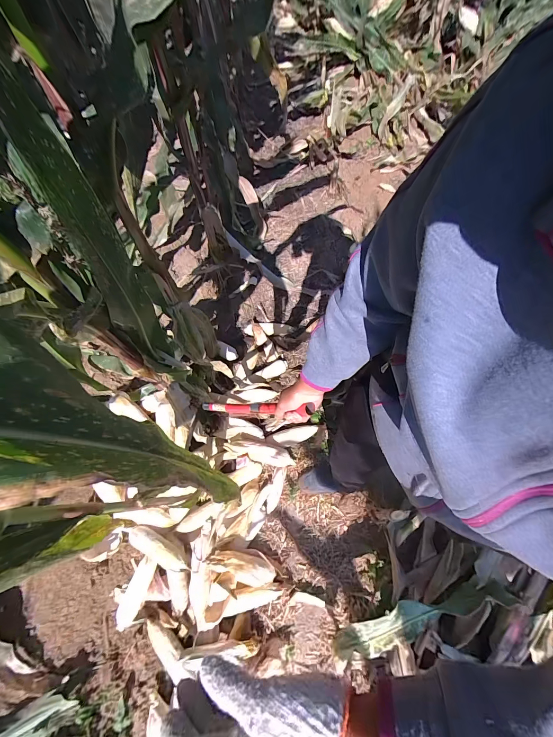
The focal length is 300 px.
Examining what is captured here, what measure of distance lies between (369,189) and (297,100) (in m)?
0.925

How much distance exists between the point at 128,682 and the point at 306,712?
1.141 meters

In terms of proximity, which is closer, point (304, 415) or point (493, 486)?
point (493, 486)

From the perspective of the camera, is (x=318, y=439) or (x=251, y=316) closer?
(x=318, y=439)

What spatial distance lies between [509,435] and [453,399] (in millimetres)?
40

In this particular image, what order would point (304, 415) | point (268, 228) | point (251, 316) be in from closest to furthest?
point (304, 415), point (251, 316), point (268, 228)

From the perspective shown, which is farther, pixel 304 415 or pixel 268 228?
pixel 268 228

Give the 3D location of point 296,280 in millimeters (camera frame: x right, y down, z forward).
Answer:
(100, -441, 1532)

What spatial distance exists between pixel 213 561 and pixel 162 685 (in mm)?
376

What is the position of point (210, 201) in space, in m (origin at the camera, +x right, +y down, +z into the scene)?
(-0.315, -0.799, 1.455)

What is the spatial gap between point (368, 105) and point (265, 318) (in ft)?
5.103

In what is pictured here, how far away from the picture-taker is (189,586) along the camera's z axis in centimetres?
101.5

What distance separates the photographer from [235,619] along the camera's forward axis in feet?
3.349

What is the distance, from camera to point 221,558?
1.010 metres

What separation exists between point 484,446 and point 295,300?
1357mm

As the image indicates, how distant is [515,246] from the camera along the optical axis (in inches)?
6.52

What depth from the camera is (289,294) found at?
59.90 inches

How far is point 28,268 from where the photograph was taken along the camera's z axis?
40.1 cm

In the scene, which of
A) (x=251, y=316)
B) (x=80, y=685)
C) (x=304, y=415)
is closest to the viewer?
(x=304, y=415)

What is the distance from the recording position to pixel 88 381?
0.800m

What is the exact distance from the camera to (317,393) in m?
0.537

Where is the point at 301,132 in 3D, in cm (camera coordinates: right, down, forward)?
(16.1, -151.3, 195.1)

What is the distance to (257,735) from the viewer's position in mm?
219
